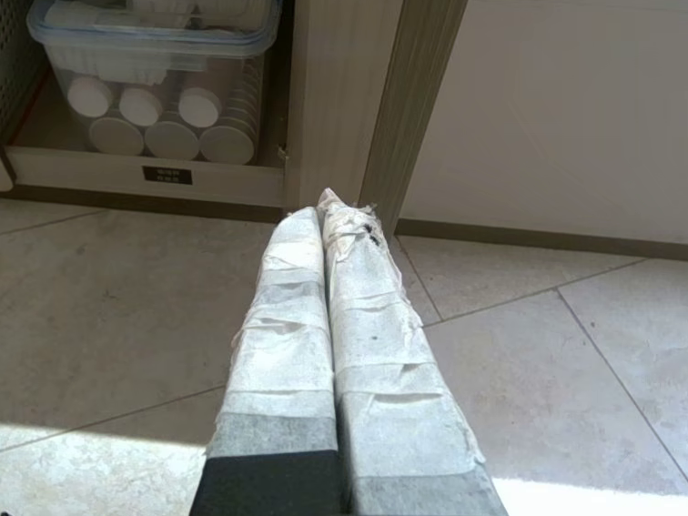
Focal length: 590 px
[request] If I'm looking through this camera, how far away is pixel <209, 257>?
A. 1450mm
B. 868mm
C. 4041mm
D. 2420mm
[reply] B. 868mm
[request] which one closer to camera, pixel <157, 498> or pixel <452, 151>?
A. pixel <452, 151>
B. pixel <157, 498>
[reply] B. pixel <157, 498>
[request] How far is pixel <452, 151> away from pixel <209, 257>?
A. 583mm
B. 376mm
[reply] B. 376mm
